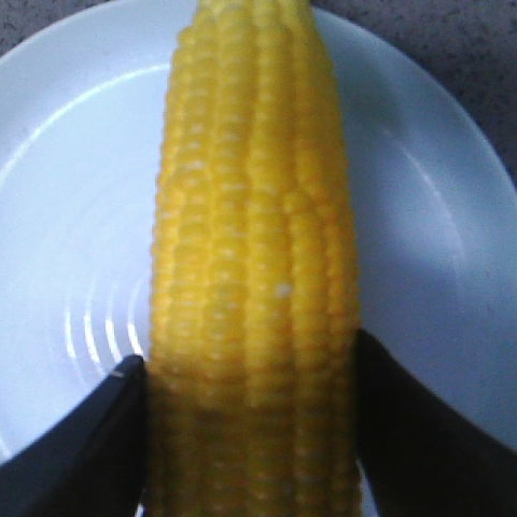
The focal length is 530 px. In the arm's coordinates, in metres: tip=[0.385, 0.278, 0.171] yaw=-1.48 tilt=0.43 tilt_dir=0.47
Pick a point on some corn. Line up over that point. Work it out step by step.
Corn: pixel (254, 306)
Where the gripper would land: (259, 391)
Offset right in the picture ≈ 0.003 m
Offset up in the picture ≈ 0.020 m
Picture right, in the arm's axes = (cos(yaw), sin(yaw)) = (cos(-1.48), sin(-1.48)) = (0.091, -0.996)
Picture up, in the arm's axes = (-sin(yaw), cos(yaw)) = (0.996, 0.091)
Move = offset right × picture right + offset up × picture up = 0.003 × (0.091, -0.996) + 0.020 × (0.996, 0.091) = (0.020, -0.001) m
New position = tip + move = (0.385, 0.278) + (0.020, -0.001) = (0.405, 0.277) m
Length of the move = √(0.020² + (-0.001)²) = 0.02002 m
Lined up before the move (within 0.02 m)? 0.02002 ≥ 0.02, so no
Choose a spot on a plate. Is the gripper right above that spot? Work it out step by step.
Plate: pixel (29, 193)
Where the gripper would land: (259, 391)
Offset right in the picture ≈ -0.077 m
Offset up in the picture ≈ 0.051 m
Picture right, in the arm's axes = (cos(yaw), sin(yaw)) = (cos(-1.48), sin(-1.48)) = (0.091, -0.996)
Picture up, in the arm's axes = (-sin(yaw), cos(yaw)) = (0.996, 0.091)
Move = offset right × picture right + offset up × picture up = -0.077 × (0.091, -0.996) + 0.051 × (0.996, 0.091) = (0.044, 0.081) m
New position = tip + move = (0.385, 0.278) + (0.044, 0.081) = (0.429, 0.359) m
Length of the move = √(0.044² + 0.081²) = 0.092 m
Lined up (within 0.02 m)? 0.092 ≥ 0.02, so no
